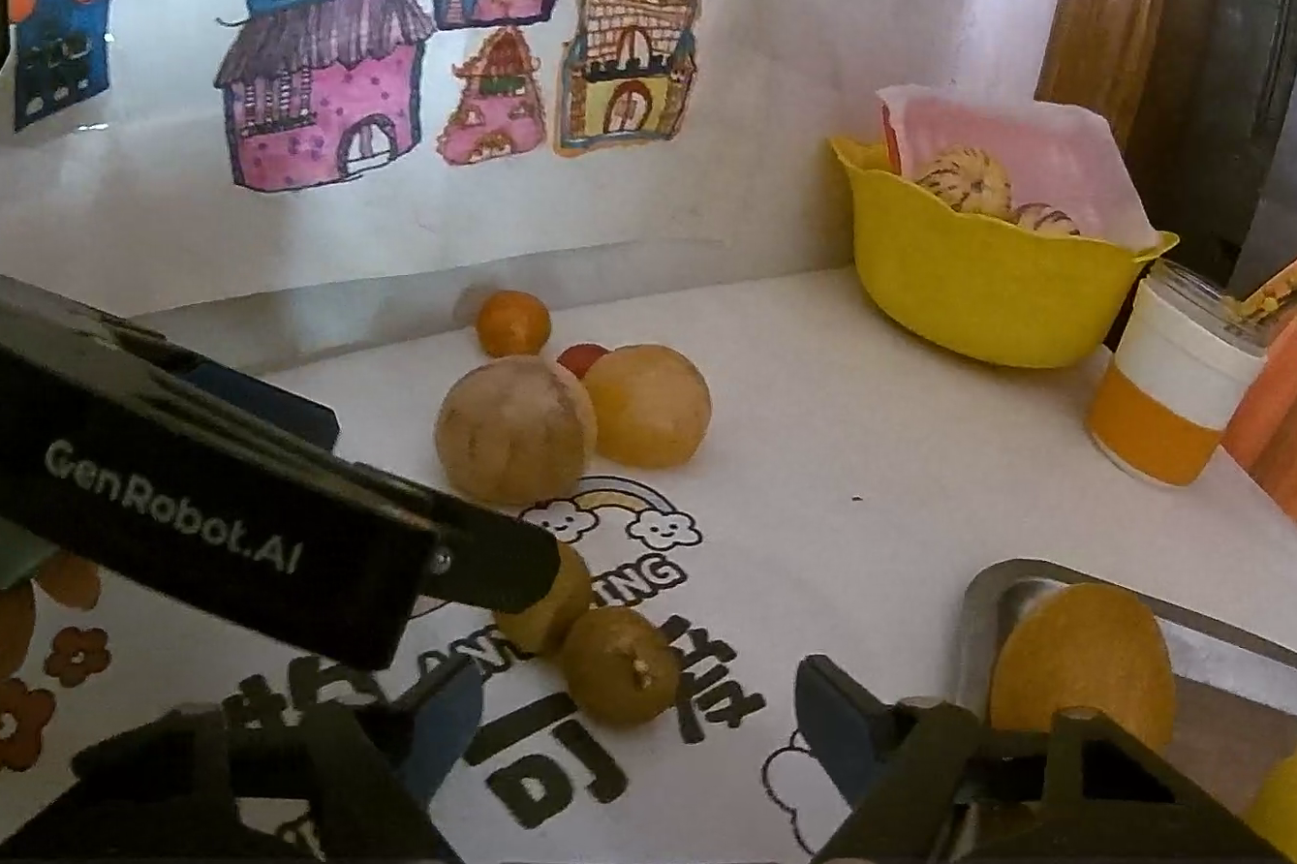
What gripper opening do I need for the small brown fruit @ (x=622, y=668)? Tell me briefly.

2.7 cm

Which one is farther, camera-wise: the tray or the yellow bowl? Answer in a sentence.

It's the yellow bowl.

Roughly how far is the small brown fruit @ (x=622, y=668) from the tray @ (x=1219, y=691) in the actual scene? Tell me briefly.

Roughly 23.0 cm in a straight line.

The yellow bowl @ (x=999, y=293) from the small orange @ (x=514, y=319), distance? Answer in a sentence.

The distance is about 24.2 cm.

What's the range from the camera to the small orange @ (x=514, y=319)? Tell me briefly.

About 29.3 cm from the camera.

